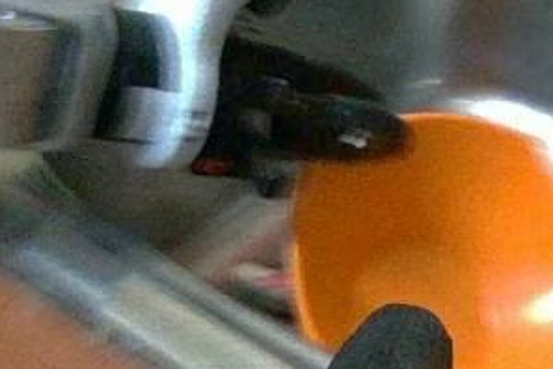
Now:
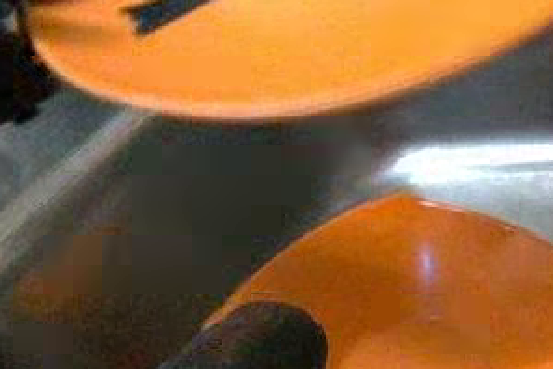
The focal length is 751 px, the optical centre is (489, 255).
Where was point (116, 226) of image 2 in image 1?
hidden
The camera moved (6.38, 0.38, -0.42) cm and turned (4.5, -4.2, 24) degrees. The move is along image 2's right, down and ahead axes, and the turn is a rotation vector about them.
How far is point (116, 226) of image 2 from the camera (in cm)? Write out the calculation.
Match in image 1: hidden, so can't triangulate
Estimated depth ≈ 42.9 cm
